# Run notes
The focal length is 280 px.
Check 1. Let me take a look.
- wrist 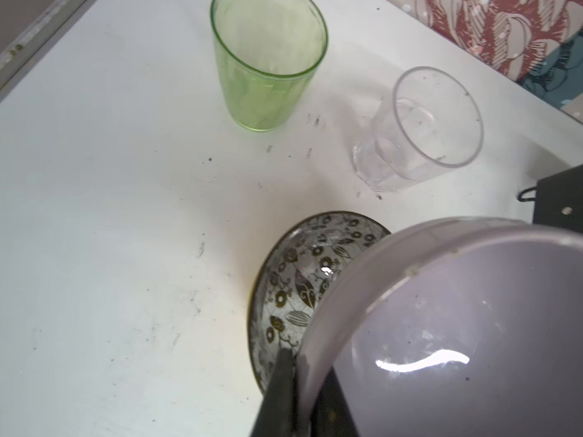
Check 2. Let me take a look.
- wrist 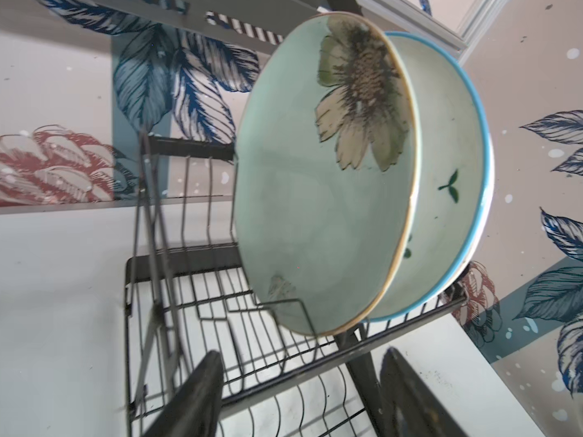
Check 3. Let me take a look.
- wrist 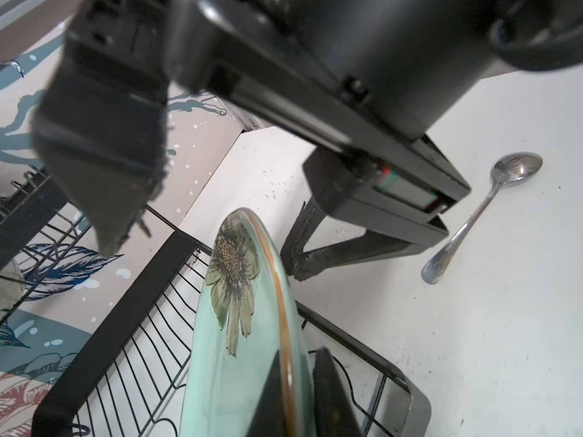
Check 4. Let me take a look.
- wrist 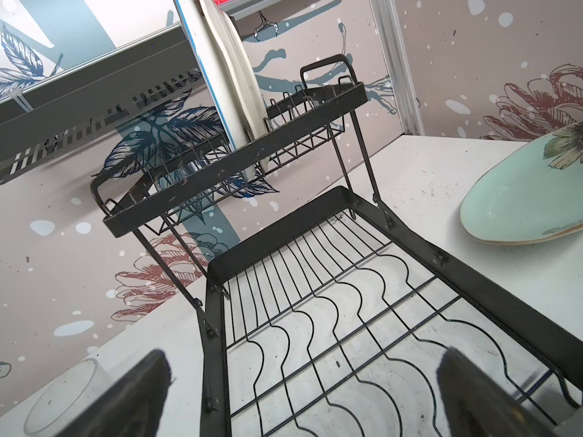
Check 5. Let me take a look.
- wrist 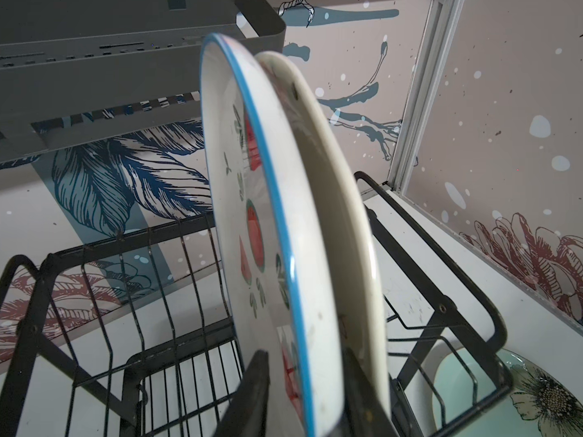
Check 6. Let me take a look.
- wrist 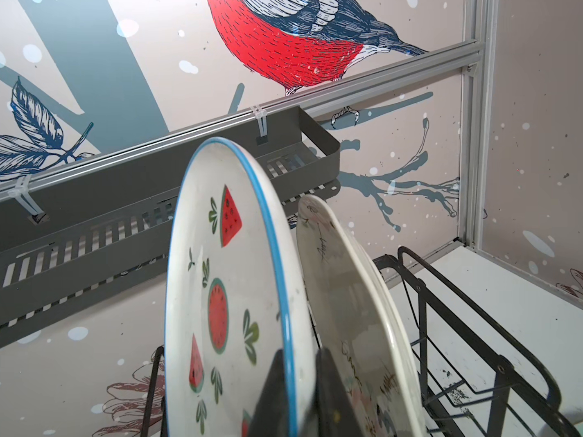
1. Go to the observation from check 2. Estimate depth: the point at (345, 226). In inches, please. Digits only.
6.8
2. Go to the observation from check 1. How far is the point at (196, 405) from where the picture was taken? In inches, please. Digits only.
8.2
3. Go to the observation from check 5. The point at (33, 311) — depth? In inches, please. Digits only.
7.7
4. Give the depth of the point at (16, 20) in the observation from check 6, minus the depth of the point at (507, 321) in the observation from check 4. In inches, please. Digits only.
2.1
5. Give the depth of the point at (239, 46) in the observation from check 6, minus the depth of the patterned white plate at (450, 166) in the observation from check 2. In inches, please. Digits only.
9.0
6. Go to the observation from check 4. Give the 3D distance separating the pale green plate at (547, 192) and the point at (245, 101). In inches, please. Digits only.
14.3
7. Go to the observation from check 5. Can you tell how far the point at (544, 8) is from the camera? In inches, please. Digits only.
14.3
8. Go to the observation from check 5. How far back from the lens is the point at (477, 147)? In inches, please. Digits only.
20.5
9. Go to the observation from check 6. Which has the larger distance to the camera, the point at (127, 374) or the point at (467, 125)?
point at (467, 125)
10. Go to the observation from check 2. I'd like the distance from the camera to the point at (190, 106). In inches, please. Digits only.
18.2
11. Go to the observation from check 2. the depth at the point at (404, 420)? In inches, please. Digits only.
2.9
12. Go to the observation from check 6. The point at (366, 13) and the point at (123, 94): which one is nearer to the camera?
point at (123, 94)
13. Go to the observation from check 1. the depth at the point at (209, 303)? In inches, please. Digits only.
8.8
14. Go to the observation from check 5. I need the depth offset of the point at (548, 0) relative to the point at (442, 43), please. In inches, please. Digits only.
-5.5
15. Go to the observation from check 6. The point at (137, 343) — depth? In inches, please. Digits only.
19.0
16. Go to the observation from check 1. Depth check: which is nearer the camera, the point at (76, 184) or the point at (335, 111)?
point at (76, 184)
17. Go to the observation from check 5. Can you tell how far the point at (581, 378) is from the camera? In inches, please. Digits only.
15.1
